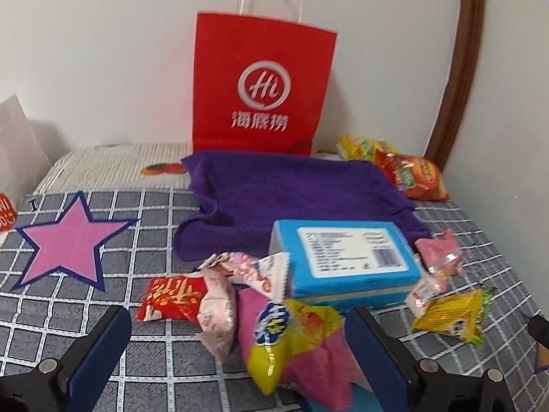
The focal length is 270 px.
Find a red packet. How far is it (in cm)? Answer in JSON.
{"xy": [172, 299], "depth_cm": 22.8}
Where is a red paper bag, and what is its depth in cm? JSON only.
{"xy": [263, 80], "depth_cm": 38.8}
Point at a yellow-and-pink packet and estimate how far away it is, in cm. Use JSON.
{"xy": [287, 341], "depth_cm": 18.5}
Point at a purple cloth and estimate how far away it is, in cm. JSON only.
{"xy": [287, 195], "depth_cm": 42.2}
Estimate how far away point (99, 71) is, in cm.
41.7
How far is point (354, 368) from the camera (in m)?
0.20
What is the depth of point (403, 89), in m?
0.54
